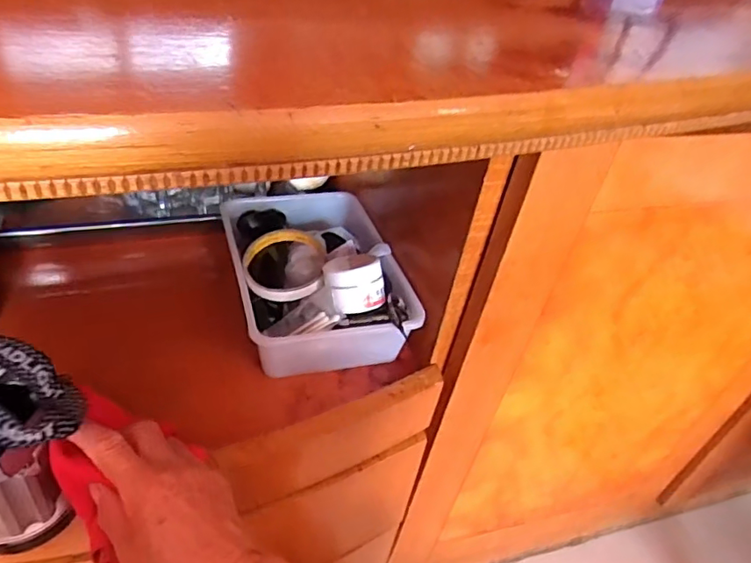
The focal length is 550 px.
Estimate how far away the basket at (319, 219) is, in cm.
57.6
